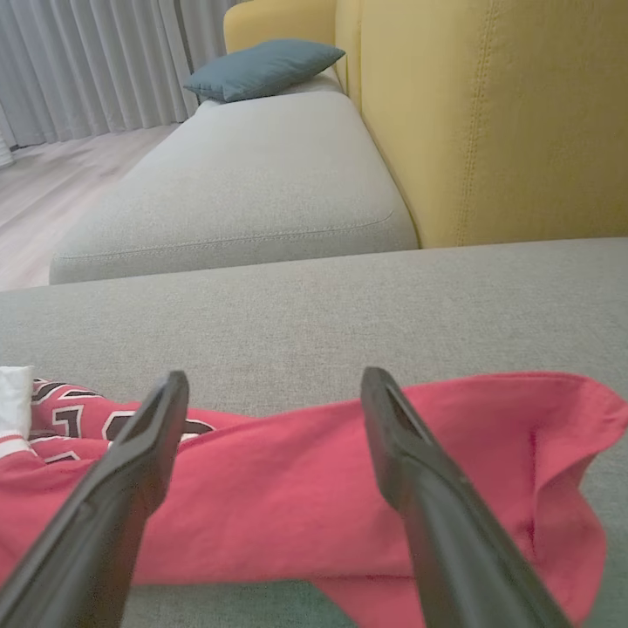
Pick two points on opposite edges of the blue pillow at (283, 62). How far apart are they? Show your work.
Real span ≈ 53.7 cm
Edge pixels: (194, 93), (333, 46)
Apparent span = √((333 - 194)² + (93 - 46)²) = 147 px
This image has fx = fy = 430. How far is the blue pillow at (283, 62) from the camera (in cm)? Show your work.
Distance from the camera = focal length × real span / apparent span = 430 × 53.7 / 147 = 157.1 cm
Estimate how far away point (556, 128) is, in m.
0.423
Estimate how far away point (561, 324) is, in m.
0.284
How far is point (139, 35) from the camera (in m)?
3.157
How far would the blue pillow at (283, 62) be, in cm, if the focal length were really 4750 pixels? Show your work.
Distance from the camera = focal length × real span / apparent span = 4750 × 53.7 / 147 = 1735.2 cm
